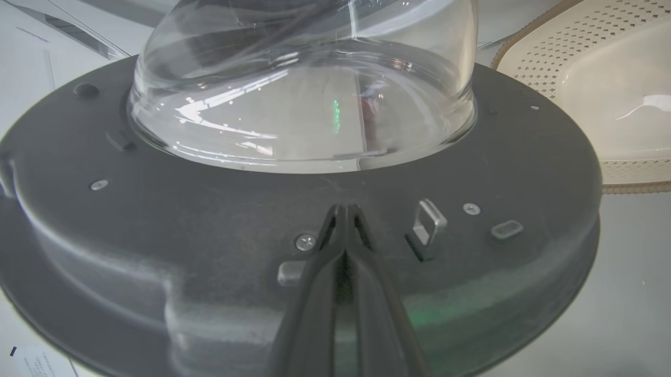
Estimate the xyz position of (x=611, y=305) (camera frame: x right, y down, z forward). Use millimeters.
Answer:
(432, 155, 385)

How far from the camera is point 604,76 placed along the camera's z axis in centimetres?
34.4

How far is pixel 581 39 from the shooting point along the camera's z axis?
0.30 metres

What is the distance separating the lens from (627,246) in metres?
0.37

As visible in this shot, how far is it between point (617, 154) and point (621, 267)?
0.556 feet

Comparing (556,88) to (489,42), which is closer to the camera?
(556,88)

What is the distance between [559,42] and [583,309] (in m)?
0.42

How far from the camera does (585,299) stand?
0.42 m

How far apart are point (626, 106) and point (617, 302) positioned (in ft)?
0.96

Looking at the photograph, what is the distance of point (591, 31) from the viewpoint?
11.45 inches

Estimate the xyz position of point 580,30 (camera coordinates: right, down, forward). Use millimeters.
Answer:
(289, -208, 291)

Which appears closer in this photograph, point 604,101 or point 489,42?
point 604,101

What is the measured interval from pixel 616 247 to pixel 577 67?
0.28 meters

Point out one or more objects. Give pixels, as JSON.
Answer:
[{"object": "latch", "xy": [430, 222]}]

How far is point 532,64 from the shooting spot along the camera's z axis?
335mm

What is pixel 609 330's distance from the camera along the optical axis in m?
0.39

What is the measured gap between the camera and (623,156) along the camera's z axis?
0.35 m
